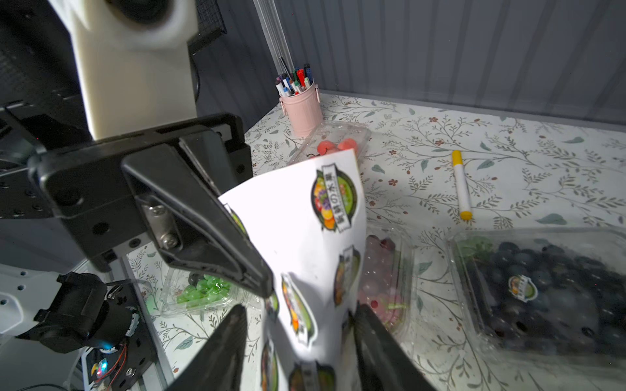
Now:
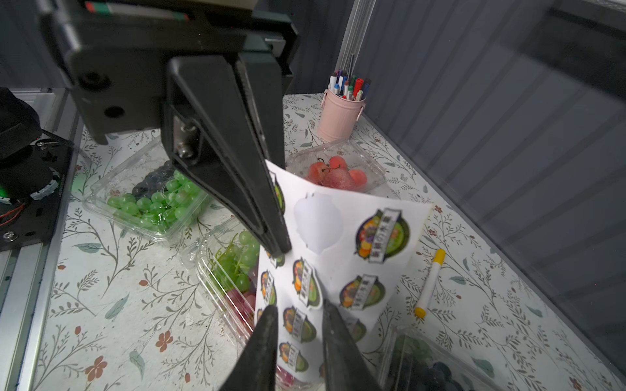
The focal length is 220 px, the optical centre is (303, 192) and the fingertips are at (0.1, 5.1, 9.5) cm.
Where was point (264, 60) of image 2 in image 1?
[205, 134]
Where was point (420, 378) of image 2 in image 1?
[492, 267]
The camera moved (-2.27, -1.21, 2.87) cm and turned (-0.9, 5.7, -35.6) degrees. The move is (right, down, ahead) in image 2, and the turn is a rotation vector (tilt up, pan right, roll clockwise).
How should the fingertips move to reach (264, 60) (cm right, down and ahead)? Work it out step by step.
Match in image 1: (205, 134)
Lens distortion: small, but non-square pixels can throw off triangulation
Estimated depth ≈ 9.1 cm
Right of the camera ≈ -1.6 cm
Down from the camera ≈ -5.1 cm
Offset = (right, down, depth) - fingertips = (-1.6, -5.1, 9.1) - (0.1, 5.1, 9.5) = (-1.7, -10.2, -0.4) cm
Between the fingers? no
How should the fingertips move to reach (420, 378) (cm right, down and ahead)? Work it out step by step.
Match in image 1: (492, 267)
Lens distortion: small, but non-square pixels can throw off triangulation
Estimated depth ≈ 23.4 cm
Right of the camera ≈ 12.5 cm
Down from the camera ≈ 18.6 cm
Offset = (right, down, depth) - fingertips = (12.5, 18.6, 23.4) - (0.1, 5.1, 9.5) = (12.4, 13.5, 13.9) cm
Between the fingers? no
